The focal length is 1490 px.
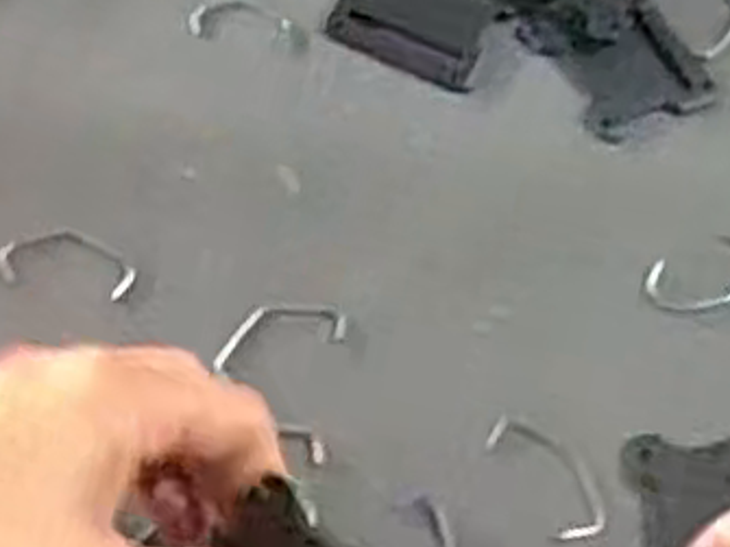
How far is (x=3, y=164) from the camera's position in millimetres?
420

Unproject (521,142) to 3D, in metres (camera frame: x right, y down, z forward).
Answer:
(0.047, -0.039, 0.452)

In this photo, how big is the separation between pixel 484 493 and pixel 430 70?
0.143m

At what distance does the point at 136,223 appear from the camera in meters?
0.412

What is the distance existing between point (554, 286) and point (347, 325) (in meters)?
0.061

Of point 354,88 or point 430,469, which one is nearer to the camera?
point 430,469

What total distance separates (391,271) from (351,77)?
71mm

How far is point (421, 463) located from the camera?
38.6 centimetres

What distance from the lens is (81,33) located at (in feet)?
1.473

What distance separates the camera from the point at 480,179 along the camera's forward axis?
441mm

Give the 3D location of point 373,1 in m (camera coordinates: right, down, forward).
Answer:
(0.003, -0.085, 0.473)

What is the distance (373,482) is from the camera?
380 mm

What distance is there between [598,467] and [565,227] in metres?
0.077

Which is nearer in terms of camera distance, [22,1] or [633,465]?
[633,465]

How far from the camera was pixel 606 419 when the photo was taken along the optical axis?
15.74 inches

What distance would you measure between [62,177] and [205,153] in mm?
42

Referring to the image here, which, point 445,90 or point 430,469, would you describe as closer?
point 430,469

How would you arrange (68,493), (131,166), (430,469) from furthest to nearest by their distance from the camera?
(131,166) → (430,469) → (68,493)

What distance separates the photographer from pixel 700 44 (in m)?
0.478

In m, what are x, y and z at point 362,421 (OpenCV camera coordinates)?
(-0.001, 0.039, 0.391)

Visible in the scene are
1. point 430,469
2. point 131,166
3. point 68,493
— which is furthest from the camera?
point 131,166

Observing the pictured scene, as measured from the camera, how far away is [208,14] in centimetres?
46.2

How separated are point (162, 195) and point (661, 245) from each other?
0.144 m
